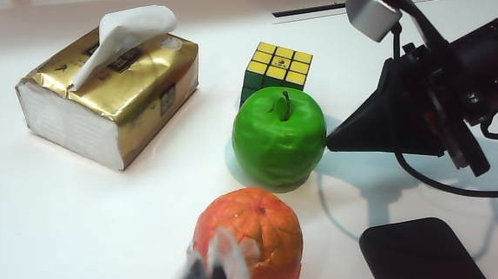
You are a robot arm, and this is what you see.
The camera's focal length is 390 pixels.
Would you say the apple located at column 279, row 136 sits to the right of the claw? -> Yes.
which way does the orange located at column 250, row 243 need to move to get to the gold tissue pack located at column 111, row 96? left or right? -> Left.
Which vertical direction in the frame gets the gold tissue pack located at column 111, row 96 over to the orange located at column 250, row 243? -> Down.
Is the orange located at column 250, row 243 located up or down from the apple located at column 279, row 136, as seen in the picture? -> Down.
